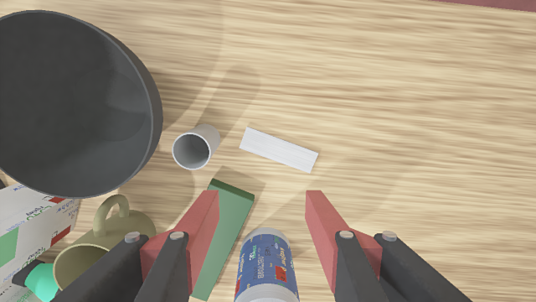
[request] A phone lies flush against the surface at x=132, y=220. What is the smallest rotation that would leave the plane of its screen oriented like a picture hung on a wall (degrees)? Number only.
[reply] 6
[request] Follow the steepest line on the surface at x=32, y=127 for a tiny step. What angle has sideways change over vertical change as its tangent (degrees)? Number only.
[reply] 32
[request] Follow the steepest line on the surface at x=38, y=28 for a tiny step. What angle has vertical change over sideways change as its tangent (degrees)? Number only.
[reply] 77
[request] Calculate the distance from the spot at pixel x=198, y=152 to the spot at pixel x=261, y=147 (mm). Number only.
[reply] 74
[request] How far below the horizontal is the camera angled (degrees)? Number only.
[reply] 75
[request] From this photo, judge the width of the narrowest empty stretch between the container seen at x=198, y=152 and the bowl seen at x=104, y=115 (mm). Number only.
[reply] 15
